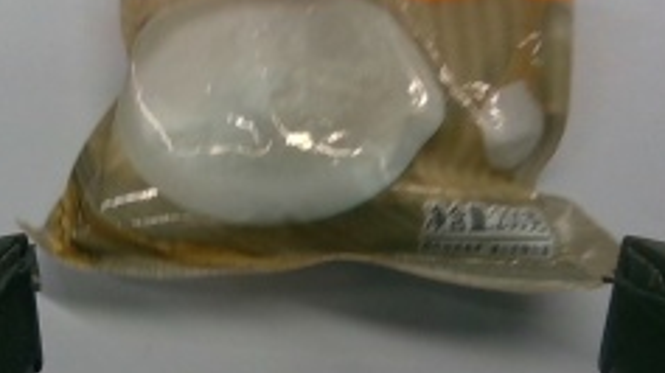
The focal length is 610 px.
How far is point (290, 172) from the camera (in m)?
0.15
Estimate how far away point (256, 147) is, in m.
0.15
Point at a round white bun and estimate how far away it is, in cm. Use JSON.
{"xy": [276, 105], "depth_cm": 16.0}
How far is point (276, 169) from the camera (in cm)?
15.2
